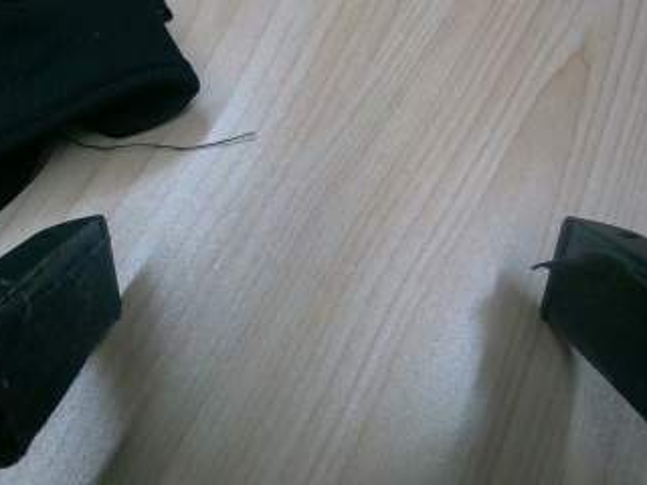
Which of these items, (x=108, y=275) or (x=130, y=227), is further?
(x=130, y=227)

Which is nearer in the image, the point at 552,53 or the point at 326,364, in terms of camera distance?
the point at 326,364

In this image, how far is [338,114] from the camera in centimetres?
11.5

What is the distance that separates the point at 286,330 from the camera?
0.304 ft

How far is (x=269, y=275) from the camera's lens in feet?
0.318

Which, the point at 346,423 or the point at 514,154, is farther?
the point at 514,154

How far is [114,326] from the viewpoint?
0.091 m

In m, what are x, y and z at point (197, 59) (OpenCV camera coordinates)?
(-0.035, -0.051, 0.120)

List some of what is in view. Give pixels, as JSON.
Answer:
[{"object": "loose thread", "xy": [164, 146]}]

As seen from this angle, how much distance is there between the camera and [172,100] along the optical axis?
107 mm

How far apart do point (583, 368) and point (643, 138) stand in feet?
0.215

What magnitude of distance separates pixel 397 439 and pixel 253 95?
0.089 meters

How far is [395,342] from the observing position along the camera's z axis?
93mm

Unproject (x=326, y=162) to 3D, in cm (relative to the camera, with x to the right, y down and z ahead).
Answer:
(0.1, -2.0, 10.9)

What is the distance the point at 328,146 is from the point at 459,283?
1.80 inches

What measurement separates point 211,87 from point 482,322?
89 millimetres

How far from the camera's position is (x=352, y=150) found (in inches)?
4.36

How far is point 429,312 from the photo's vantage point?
0.096 metres
